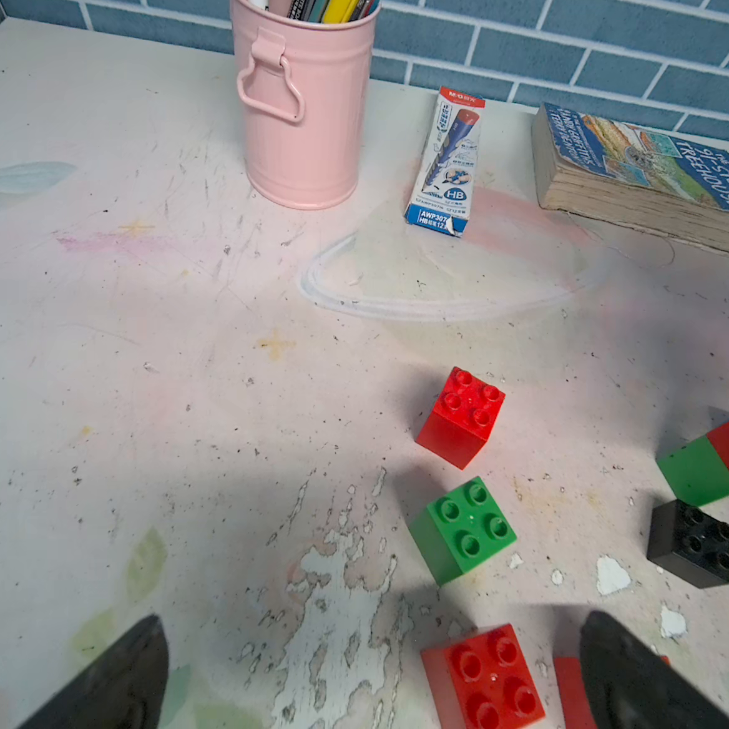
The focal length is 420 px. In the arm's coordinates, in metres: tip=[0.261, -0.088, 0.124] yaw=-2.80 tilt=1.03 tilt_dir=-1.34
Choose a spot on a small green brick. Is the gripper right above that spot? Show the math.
Small green brick: at (459, 530)
Where the gripper would land: (327, 639)
Gap right in the image: about 0.054 m
Gap up in the image: about 0.038 m
Image right, in the arm's axes = (cos(yaw), sin(yaw)) = (cos(-2.80), sin(-2.80)) = (-0.942, -0.335)
Image up, in the arm's axes = (-sin(yaw), cos(yaw)) = (0.335, -0.942)
Move = gap right * image right + gap up * image up = 0.054 * (-0.942, -0.335) + 0.038 * (0.335, -0.942) = (-0.038, -0.054) m
New position = tip + move = (0.261, -0.088) + (-0.038, -0.054) = (0.223, -0.142) m
Distance to move = sqrt((-0.038)^2 + (-0.054)^2) = 0.066 m
Lined up (within 0.02 m)? 0.066 >= 0.02, so no
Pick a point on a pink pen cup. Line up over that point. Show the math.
Pink pen cup: at (301, 64)
Where the gripper would land: (327, 639)
Gap right in the image: about -0.039 m
Gap up in the image: about 0.279 m
Image right, in the arm's axes = (cos(yaw), sin(yaw)) = (cos(-2.80), sin(-2.80)) = (-0.942, -0.335)
Image up, in the arm's axes = (-sin(yaw), cos(yaw)) = (0.335, -0.942)
Move = gap right * image right + gap up * image up = -0.039 * (-0.942, -0.335) + 0.279 * (0.335, -0.942) = (0.130, -0.250) m
New position = tip + move = (0.261, -0.088) + (0.130, -0.250) = (0.391, -0.338) m
Distance to move = sqrt(0.130^2 + (-0.250)^2) = 0.282 m
Lined up to begin with (within 0.02 m)? 0.282 >= 0.02, so no
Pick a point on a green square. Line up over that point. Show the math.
Green square: at (700, 480)
Where the gripper would land: (327, 639)
Gap right in the image: about 0.208 m
Gap up in the image: about 0.071 m
Image right, in the arm's axes = (cos(yaw), sin(yaw)) = (cos(-2.80), sin(-2.80)) = (-0.942, -0.335)
Image up, in the arm's axes = (-sin(yaw), cos(yaw)) = (0.335, -0.942)
Move = gap right * image right + gap up * image up = 0.208 * (-0.942, -0.335) + 0.071 * (0.335, -0.942) = (-0.172, -0.137) m
New position = tip + move = (0.261, -0.088) + (-0.172, -0.137) = (0.089, -0.225) m
Distance to move = sqrt((-0.172)^2 + (-0.137)^2) = 0.220 m
Lined up to begin with (within 0.02 m)? 0.220 >= 0.02, so no
